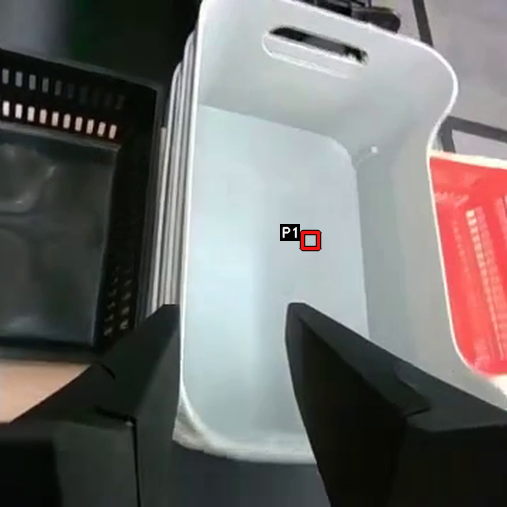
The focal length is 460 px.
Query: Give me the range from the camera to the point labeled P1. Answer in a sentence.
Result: In this image, the depth of the point labeled P1 is roughly 11.3 in.
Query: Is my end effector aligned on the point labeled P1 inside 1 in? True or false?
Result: False
